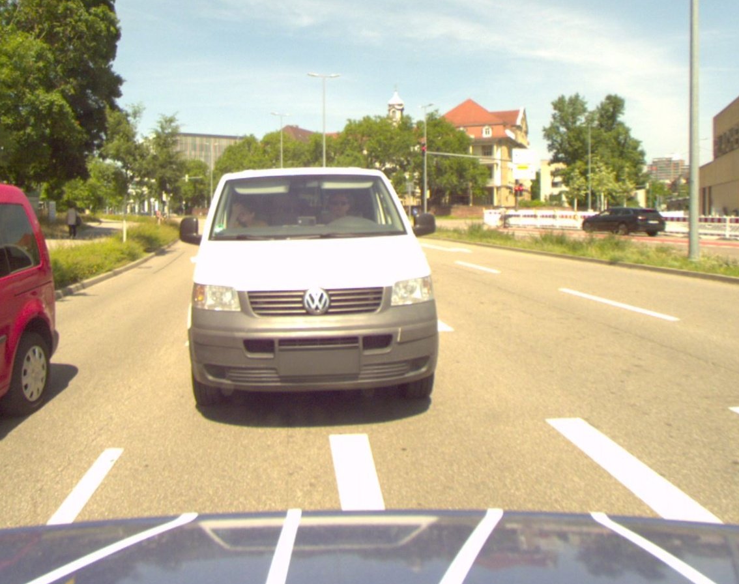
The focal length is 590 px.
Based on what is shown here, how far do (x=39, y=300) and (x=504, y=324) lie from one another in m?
6.04

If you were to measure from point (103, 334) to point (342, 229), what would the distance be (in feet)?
13.8

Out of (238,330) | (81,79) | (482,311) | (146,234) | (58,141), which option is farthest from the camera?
(58,141)

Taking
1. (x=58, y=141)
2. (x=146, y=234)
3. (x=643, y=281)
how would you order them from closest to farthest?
(x=643, y=281), (x=146, y=234), (x=58, y=141)

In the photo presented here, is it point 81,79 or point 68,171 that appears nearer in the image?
point 81,79

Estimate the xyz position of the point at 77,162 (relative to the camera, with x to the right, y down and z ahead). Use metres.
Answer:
(-16.64, -7.17, 30.88)

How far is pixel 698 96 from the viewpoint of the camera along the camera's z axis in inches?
545

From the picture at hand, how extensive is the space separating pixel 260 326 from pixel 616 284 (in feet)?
33.4

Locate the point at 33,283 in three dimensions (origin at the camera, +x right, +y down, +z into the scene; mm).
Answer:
(-2772, -63, 4557)

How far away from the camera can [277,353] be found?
12.6 ft

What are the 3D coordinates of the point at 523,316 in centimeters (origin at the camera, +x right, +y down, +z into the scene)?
(217, 31, 929)

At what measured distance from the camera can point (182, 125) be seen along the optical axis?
3037cm

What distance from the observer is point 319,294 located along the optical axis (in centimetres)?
410

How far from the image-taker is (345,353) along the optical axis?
3.90 m

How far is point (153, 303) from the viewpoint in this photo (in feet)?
35.3

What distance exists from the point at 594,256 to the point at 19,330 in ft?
48.4

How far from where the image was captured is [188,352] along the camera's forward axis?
399 cm

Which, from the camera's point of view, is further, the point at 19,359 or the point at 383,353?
the point at 19,359

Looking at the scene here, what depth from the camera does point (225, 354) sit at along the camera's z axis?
3.88m

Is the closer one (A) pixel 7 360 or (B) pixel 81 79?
(A) pixel 7 360

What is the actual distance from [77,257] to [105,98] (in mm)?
18149

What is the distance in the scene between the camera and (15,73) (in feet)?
26.7

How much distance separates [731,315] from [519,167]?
39.9 meters
